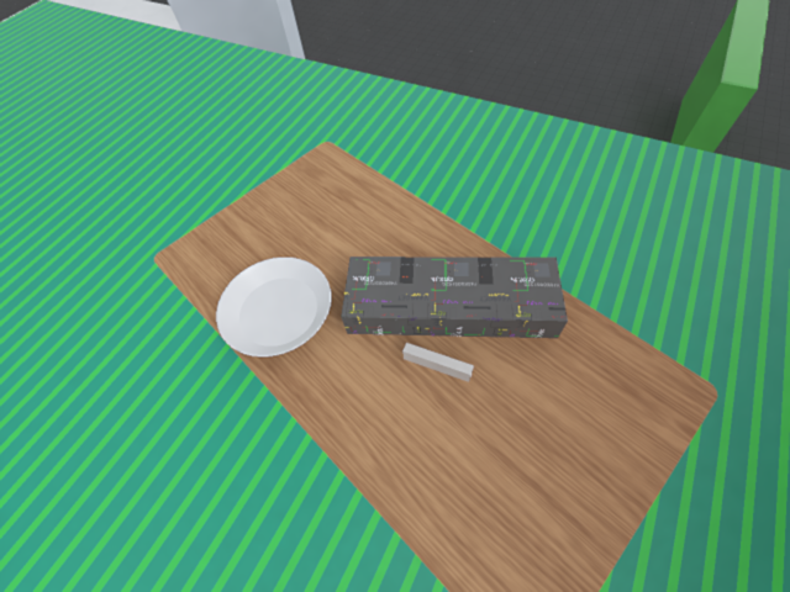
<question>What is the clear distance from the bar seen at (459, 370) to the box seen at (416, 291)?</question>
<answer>0.7 inches</answer>
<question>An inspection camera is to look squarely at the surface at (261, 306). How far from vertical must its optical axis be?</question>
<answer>0°</answer>
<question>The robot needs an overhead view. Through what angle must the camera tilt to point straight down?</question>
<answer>32°</answer>
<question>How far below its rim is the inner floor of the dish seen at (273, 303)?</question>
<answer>0.6 inches</answer>
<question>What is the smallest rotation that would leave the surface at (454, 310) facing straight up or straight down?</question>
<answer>0°</answer>
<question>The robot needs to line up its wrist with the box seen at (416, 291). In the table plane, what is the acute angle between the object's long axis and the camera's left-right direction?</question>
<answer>3°</answer>
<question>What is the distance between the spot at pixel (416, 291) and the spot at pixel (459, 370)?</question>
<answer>3.3 inches</answer>
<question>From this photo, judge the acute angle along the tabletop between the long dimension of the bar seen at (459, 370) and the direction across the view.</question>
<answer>22°</answer>
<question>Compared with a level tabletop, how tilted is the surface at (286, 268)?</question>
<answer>41°</answer>
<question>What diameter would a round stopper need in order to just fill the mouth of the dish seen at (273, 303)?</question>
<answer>4.5 inches</answer>
